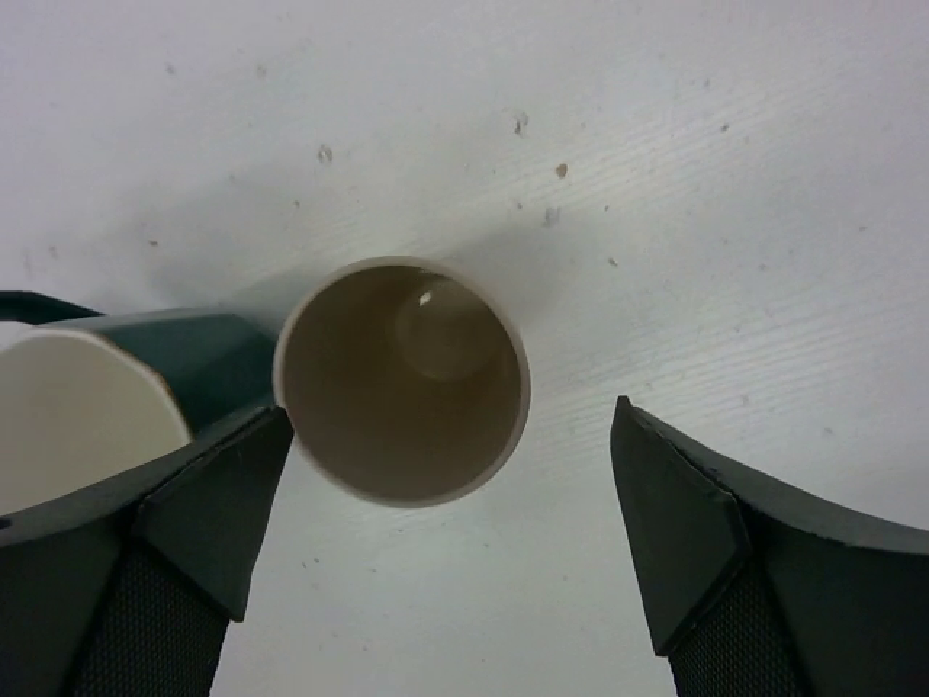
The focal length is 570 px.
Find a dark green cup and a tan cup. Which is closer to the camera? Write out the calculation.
Dark green cup: at (196, 356), depth ≈ 19.6 cm
Tan cup: at (399, 381), depth ≈ 25.8 cm
Comparison: 19.6 < 25.8
Closer to the camera: dark green cup
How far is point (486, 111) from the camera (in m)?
0.249
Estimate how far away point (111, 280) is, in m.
0.282
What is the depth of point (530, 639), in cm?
30.1
